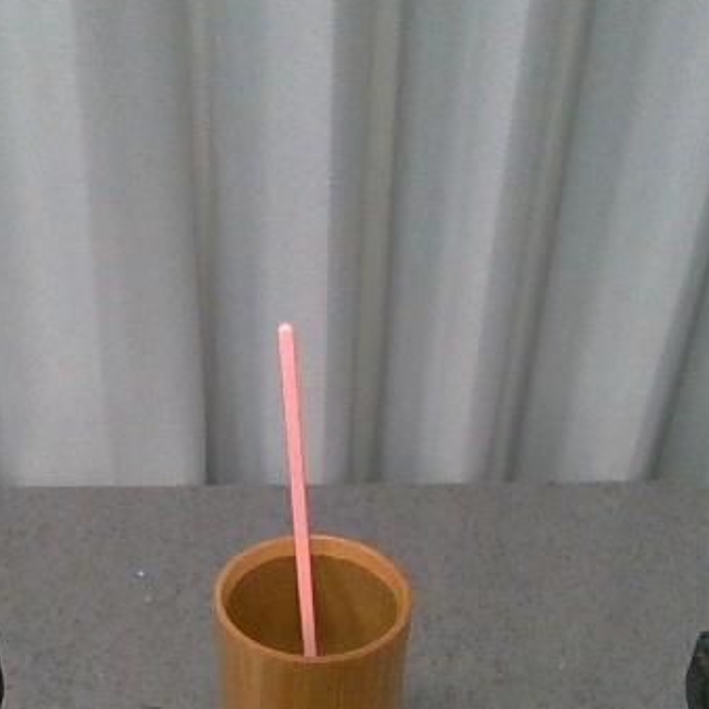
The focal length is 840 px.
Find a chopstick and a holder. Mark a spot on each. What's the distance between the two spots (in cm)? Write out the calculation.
Chopstick: pixel (296, 479), depth ≈ 37.7 cm
Holder: pixel (313, 695), depth ≈ 32.8 cm
Gap across the image ≈ 8.4 cm
Depth gap = 37.7 - 32.8 = 4.9 cm
Total distance = √(gap across the image² + depth gap²) = √(8.4² + 4.9²) = 9.7 cm
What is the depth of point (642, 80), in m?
0.552
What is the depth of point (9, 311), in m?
0.608
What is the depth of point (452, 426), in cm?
66.3
